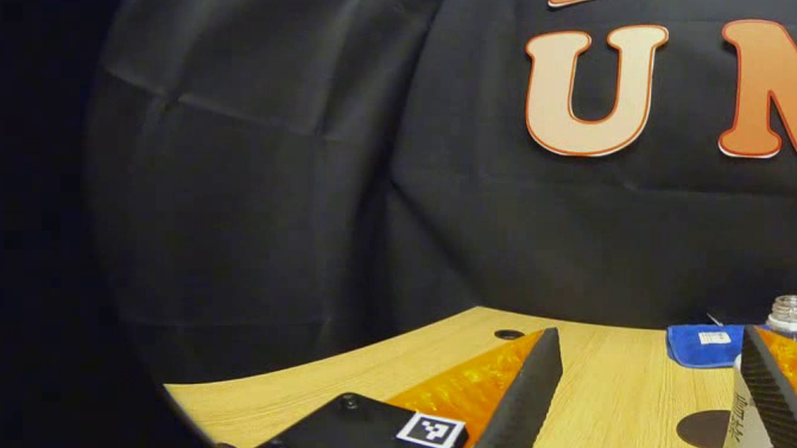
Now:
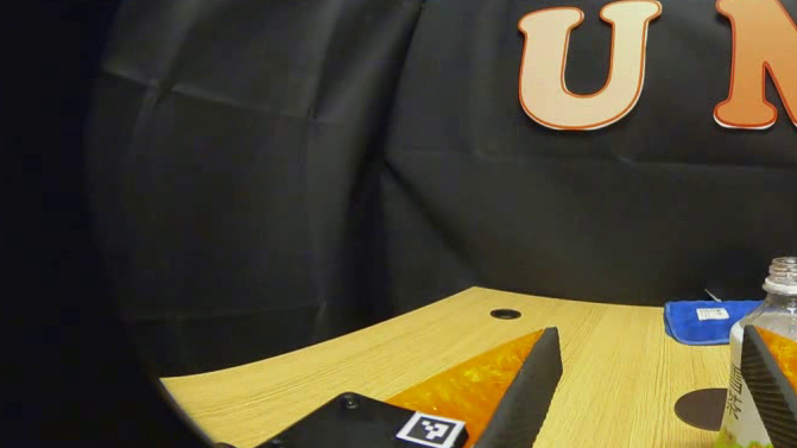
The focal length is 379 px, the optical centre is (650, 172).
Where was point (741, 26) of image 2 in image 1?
[747, 54]
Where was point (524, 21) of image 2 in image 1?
[531, 44]
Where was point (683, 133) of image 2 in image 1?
[688, 162]
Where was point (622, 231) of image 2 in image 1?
[627, 256]
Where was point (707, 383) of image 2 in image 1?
[709, 405]
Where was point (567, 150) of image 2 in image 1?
[572, 175]
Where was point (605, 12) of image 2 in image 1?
[612, 37]
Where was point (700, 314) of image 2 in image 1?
[702, 338]
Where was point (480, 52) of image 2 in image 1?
[487, 74]
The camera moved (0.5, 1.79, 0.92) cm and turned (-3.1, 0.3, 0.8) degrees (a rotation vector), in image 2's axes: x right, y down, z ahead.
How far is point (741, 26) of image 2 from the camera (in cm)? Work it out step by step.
In image 1: (747, 54)
Lens distortion: too large to triangulate
Depth by eye ~ 67.1 cm
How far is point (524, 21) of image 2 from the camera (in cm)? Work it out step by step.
In image 1: (531, 44)
Lens distortion: too large to triangulate
Depth by eye ~ 73.3 cm
